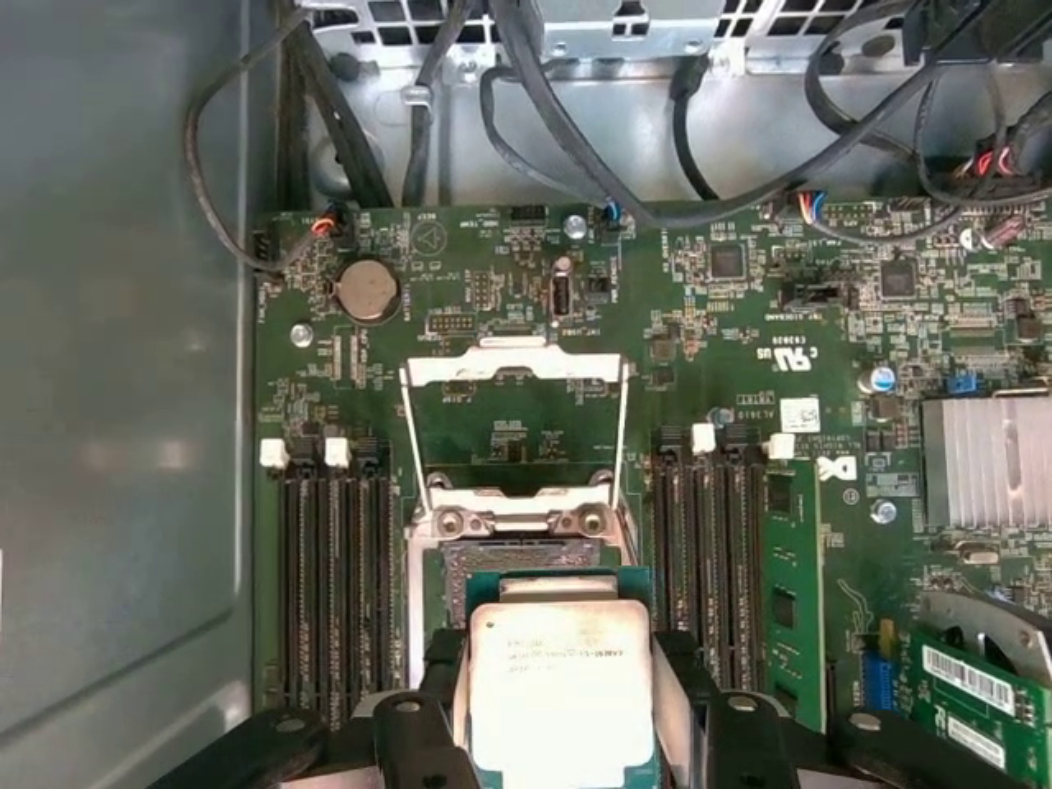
Locate a finned heatsink with one point. -> (987, 462)
Is a coin battery in the frame? -> yes
Give a pixel on any cpu cover, and its distance along the optical axis in meters. -> (513, 367), 0.221 metres
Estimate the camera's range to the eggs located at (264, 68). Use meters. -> no eggs in this image
